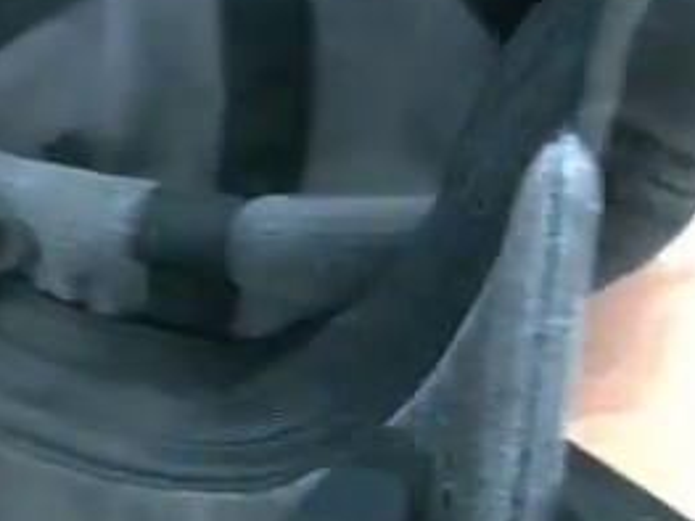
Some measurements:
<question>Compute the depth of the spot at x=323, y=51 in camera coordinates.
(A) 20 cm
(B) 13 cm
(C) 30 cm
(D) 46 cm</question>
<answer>(B)</answer>
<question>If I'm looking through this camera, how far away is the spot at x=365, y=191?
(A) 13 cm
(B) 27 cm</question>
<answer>(A)</answer>
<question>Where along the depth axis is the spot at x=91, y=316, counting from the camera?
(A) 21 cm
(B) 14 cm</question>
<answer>(B)</answer>
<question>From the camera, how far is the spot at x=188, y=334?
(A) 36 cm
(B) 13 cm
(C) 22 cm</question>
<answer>(B)</answer>
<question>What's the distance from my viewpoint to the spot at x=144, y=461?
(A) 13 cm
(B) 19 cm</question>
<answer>(A)</answer>
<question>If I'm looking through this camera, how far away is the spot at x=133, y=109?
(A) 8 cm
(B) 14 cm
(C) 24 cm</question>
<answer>(B)</answer>
